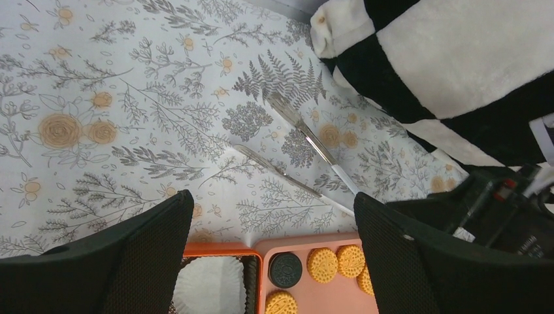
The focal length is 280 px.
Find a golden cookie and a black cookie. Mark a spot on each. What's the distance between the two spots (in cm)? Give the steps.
Golden cookie: at (322, 260), depth ≈ 39.3 cm
Black cookie: at (285, 264), depth ≈ 36.8 cm
Difference in the image plane ≈ 5.2 cm
Depth difference = 39.3 - 36.8 = 2.5 cm
Total distance = √(difference in the image plane² + depth difference²) = √(5.2² + 2.5²) = 5.8 cm
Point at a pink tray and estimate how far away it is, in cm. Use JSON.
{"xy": [337, 297], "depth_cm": 41.0}
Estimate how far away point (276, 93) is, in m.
0.426
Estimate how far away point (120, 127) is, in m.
0.336
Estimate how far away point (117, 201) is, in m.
0.326
